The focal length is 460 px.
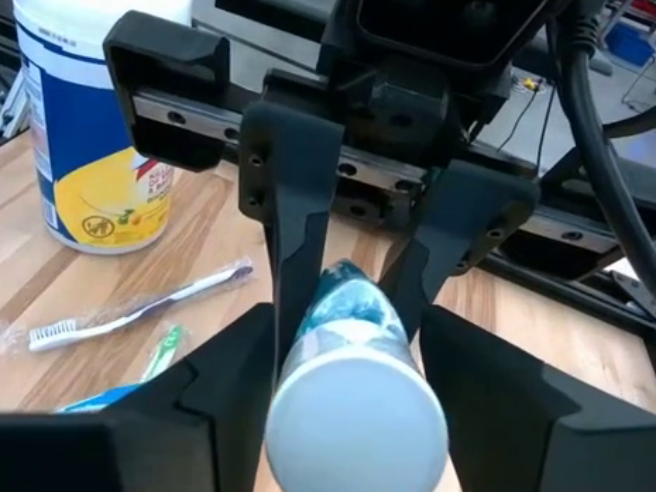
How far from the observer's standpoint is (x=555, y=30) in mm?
128

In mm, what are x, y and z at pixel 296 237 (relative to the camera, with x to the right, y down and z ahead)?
(-9, -2, 126)

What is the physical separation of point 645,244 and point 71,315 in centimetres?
35.8

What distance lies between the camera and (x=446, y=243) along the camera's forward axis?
13.4cm

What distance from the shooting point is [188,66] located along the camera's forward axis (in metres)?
0.133

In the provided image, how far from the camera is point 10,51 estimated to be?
52.2 cm

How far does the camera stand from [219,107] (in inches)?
5.95

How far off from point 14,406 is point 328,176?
0.928ft

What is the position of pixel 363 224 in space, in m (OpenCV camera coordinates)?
(0.040, -0.024, 0.530)

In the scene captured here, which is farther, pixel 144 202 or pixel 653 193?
pixel 144 202

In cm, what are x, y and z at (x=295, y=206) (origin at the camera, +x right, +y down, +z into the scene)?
(-0.9, -1.1, 12.8)

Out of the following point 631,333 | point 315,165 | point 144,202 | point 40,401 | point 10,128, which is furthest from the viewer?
point 631,333

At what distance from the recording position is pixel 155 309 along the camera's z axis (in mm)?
363

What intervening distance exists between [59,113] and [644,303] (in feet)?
2.096

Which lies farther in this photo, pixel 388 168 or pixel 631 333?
pixel 631 333

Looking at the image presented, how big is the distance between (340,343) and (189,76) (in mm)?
115

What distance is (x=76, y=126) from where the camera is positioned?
29.7cm

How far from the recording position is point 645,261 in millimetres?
115

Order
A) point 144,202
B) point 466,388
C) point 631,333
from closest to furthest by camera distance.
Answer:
point 466,388 → point 144,202 → point 631,333

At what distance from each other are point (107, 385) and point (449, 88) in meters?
0.297

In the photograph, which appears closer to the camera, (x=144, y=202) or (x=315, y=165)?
(x=315, y=165)

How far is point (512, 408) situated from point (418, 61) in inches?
4.30

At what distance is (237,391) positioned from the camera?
2.73 inches
